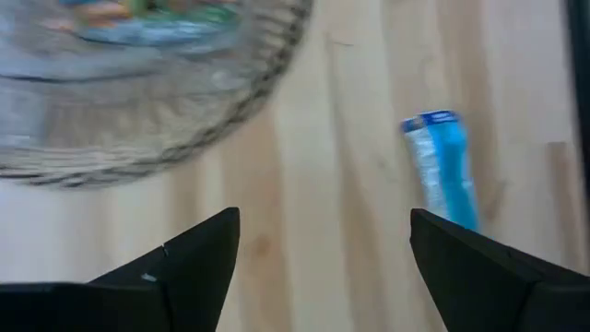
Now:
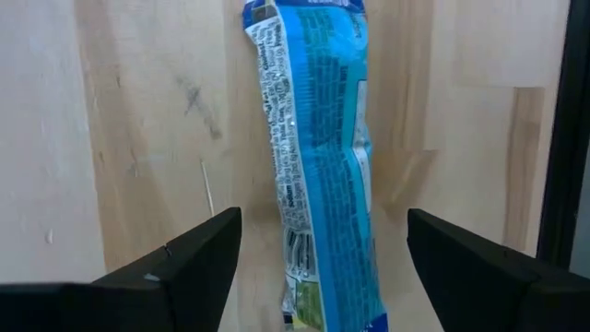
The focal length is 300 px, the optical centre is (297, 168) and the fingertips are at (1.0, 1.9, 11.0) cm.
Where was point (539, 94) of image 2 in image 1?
[562, 146]
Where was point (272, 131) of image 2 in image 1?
[424, 176]
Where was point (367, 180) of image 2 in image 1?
[473, 196]
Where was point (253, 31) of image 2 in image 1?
[410, 135]
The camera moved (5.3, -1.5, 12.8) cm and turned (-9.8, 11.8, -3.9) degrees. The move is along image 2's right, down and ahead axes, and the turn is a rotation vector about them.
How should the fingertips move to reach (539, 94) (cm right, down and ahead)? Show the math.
In image 1: (562, 146)
Lens distortion: small
Without the rotation = (562, 146) rotated by (9.8, -11.8, 3.9) degrees = (474, 114)
Shift in x = 474 - 539 = -65 px
Pixels from centre = 474 - 297 = 177 px
Depth = (focal length * move right - pixels from centre * move ahead) / shift = (300 * 5.3 - 177 * 12.8) / (-65) = (1590 - 2265.6) / (-65) = -675.6 / (-65) = 10.4 cm
Right of the camera = (x - centre x) * depth / focal length = (539 - 297) * 10.4 / 300 = 8.4 cm
Down from the camera = (y - centre y) * depth / focal length = (94 - 168) * 10.4 / 300 = -2.6 cm
From the fingertips = (right, down, depth) - fingertips = (8.4, -2.6, 10.4) - (1.0, 1.9, 11.0) = (7.4, -4.5, -0.6) cm
Is that point where the fingertips would close? no
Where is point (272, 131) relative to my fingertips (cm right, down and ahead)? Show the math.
In image 1: (424, 176)
Lens distortion: small
Without the rotation = (424, 176) rotated by (9.8, -11.8, 3.9) degrees = (358, 132)
Shift in x = 358 - 272 = 86 px
Pixels from centre = 358 - 297 = 61 px
Depth = (focal length * move right - pixels from centre * move ahead) / shift = (300 * 5.3 - 61 * 12.8) / 86 = (1590 - 780.8) / 86 = 809.2 / 86 = 9.4 cm
Right of the camera = (x - centre x) * depth / focal length = (272 - 297) * 9.4 / 300 = -0.8 cm
Down from the camera = (y - centre y) * depth / focal length = (131 - 168) * 9.4 / 300 = -1.2 cm
From the fingertips = (right, down, depth) - fingertips = (-0.8, -1.2, 9.4) - (1.0, 1.9, 11.0) = (-1.8, -3.1, -1.6) cm
Is that point where the fingertips would close? no
